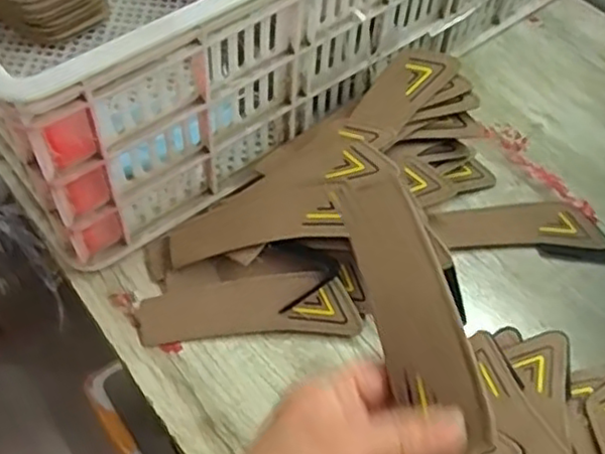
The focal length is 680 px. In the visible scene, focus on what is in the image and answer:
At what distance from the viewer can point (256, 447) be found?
11.32 inches

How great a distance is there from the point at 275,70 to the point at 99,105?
0.518 ft

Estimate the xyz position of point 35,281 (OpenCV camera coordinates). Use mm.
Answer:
(-347, 71, 873)

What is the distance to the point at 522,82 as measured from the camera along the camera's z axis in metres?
0.661

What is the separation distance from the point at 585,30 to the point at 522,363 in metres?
0.426

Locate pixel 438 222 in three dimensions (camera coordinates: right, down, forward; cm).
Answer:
(10.8, -0.3, 54.6)

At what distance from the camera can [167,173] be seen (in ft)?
1.605

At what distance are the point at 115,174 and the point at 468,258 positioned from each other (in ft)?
0.895

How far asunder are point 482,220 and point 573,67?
0.769 ft

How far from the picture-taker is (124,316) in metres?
0.488

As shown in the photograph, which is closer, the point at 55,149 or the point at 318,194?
the point at 55,149

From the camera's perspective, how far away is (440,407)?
0.302 metres

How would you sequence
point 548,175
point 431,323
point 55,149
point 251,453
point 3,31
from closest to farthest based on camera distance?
1. point 251,453
2. point 431,323
3. point 55,149
4. point 548,175
5. point 3,31

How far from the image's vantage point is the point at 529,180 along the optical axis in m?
0.588

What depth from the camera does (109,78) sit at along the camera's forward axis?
386mm

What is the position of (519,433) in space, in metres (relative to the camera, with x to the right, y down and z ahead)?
(0.134, 0.128, 0.422)

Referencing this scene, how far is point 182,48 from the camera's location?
1.354 ft

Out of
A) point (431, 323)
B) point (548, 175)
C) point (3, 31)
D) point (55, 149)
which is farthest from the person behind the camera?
point (3, 31)

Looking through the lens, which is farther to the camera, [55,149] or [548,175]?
[548,175]

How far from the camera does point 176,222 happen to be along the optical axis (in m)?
0.527

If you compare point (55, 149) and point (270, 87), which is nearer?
point (55, 149)

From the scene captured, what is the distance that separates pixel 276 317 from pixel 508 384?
0.532 feet

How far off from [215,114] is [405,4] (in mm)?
194
